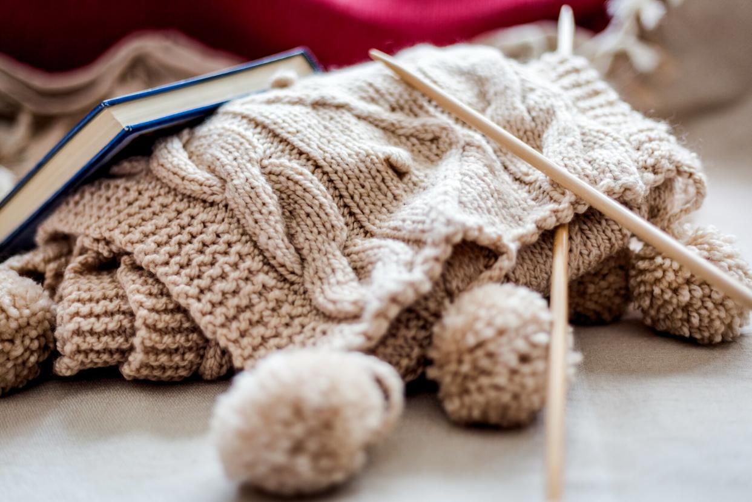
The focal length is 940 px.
- Am I right that the small pom pom at 304,418 is wider than 14 centimeters?
[a] Yes
[b] No
- b
- Please tell me the depth of the small pom pom at 304,418 as seen from the camera.
[a] 65.7 centimeters
[b] 30.3 centimeters
[c] 142.3 centimeters
[d] 308.3 centimeters
- b
